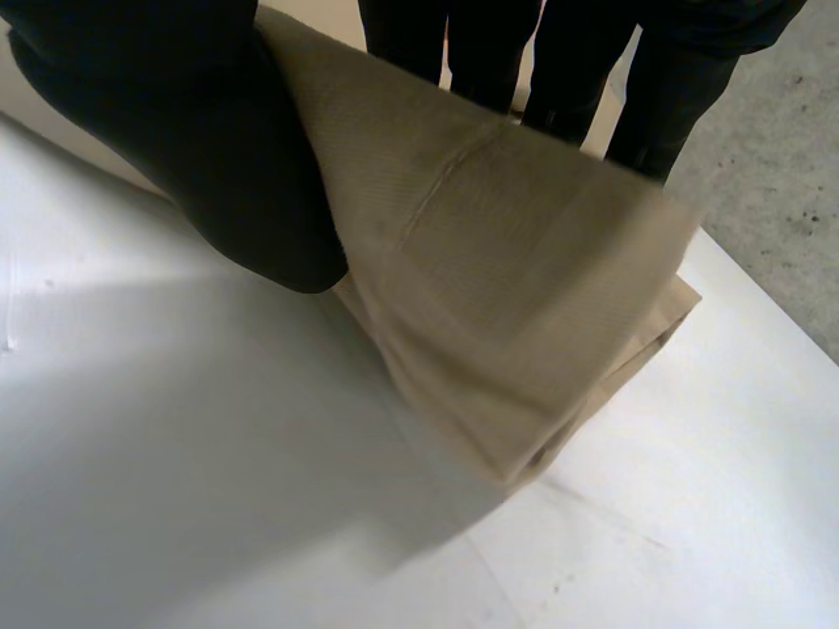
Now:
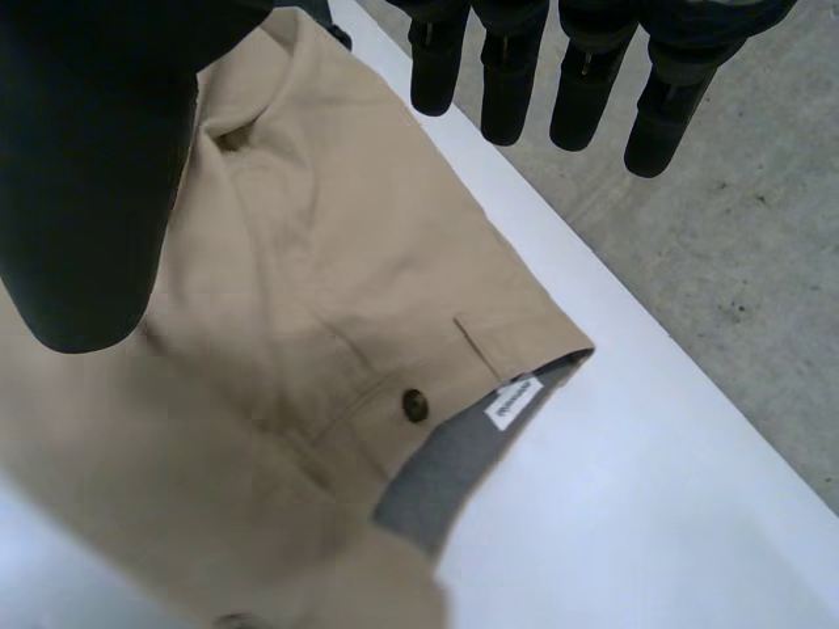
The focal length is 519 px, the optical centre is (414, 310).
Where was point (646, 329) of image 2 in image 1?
[705, 243]
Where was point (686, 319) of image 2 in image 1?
[747, 235]
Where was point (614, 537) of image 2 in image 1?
[719, 413]
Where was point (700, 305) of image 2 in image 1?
[765, 219]
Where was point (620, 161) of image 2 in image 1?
hidden
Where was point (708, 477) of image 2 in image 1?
[795, 381]
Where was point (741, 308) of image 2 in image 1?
[814, 218]
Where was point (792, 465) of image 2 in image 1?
out of view
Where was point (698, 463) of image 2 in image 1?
[782, 366]
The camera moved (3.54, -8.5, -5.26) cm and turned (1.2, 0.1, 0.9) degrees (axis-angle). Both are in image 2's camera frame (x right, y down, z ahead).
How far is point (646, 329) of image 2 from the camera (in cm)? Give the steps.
Match in image 1: (705, 243)
Lens distortion: small
With the camera's turn undone = (705, 243) rotated by (-1.2, -0.1, -0.9) degrees = (702, 250)
Parallax in y = 250 - 329 = -79 px
Pixels from centre = 250 - 310 = -60 px
Depth = (focal length * move down - pixels from centre * move ahead) / parallax = (519 * (-8.5) - (-60) * (-5.26)) / (-79) = (-4411.5 - 315.6) / (-79) = -4727.1 / (-79) = 59.8 cm
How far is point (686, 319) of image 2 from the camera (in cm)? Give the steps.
Match in image 1: (747, 235)
Lens distortion: small
With the camera's turn undone = (747, 235) rotated by (-1.2, -0.1, -0.9) degrees = (744, 241)
Parallax in y = 241 - 319 = -78 px
Pixels from centre = 241 - 310 = -69 px
Depth = (focal length * move down - pixels from centre * move ahead) / parallax = (519 * (-8.5) - (-69) * (-5.26)) / (-78) = (-4411.5 - 362.94) / (-78) = -4774.44 / (-78) = 61.2 cm
